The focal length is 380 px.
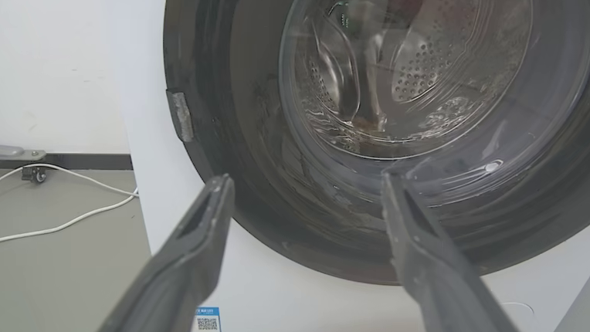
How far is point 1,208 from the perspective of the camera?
990mm

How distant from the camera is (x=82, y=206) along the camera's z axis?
100.2 centimetres

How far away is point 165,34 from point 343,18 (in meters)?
0.171

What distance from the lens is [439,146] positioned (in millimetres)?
460

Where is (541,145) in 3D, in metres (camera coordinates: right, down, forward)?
(0.275, -0.023, 0.404)

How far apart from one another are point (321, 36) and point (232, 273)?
0.321m

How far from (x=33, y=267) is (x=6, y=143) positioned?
0.483 meters

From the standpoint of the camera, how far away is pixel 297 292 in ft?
1.745

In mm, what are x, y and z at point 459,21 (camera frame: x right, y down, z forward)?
(173, -153, 386)

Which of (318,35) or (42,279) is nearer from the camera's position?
(318,35)

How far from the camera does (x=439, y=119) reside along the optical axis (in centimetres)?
44.7

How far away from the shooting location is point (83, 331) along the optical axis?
2.212 ft

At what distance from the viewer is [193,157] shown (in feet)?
1.254

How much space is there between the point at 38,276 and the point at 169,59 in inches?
27.40

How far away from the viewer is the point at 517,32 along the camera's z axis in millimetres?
382

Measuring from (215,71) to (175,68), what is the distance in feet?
0.111

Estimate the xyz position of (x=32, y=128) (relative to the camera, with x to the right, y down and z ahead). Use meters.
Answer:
(-0.735, -0.105, 1.084)

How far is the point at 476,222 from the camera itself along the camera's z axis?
43.8 centimetres

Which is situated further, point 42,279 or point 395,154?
point 42,279

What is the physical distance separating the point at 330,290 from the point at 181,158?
275 millimetres

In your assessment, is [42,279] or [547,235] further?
[42,279]
